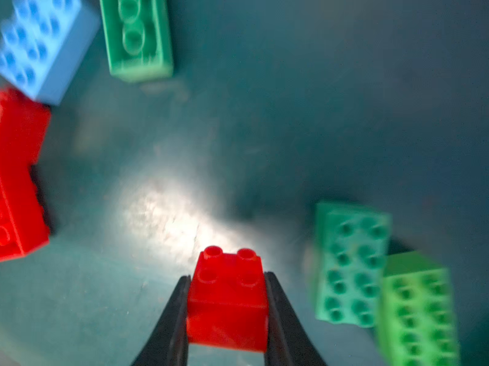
- the light blue brick located at (48, 32) depth (from camera) (centimetres): 12.1
- sensor-to-green brick located at (136, 24) distance (centimetres): 11.6
- width of the small red studded plastic brick located at (227, 296) (centimetres): 3.0
- range to the small red studded plastic brick located at (227, 296) (centimetres): 7.7
